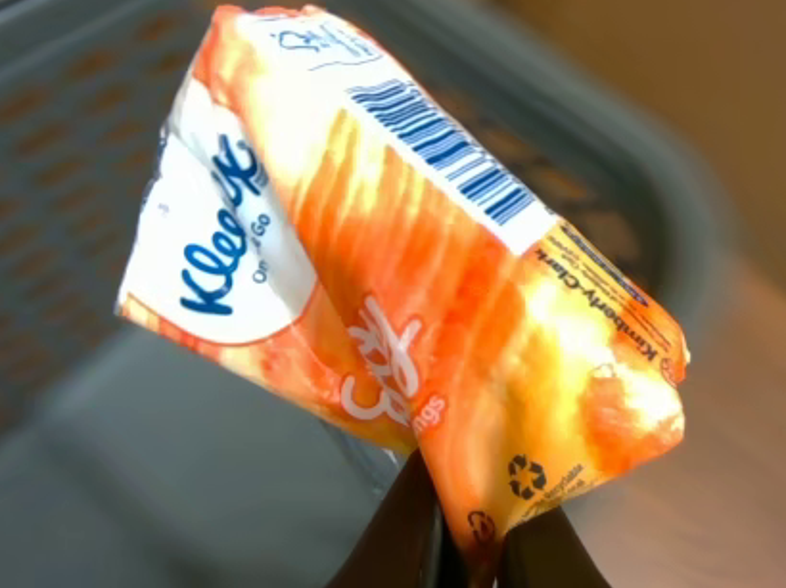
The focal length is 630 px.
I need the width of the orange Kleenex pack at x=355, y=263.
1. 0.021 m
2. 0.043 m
2
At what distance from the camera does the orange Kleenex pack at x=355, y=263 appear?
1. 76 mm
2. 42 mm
1
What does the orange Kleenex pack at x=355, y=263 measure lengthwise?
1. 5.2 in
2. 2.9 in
2
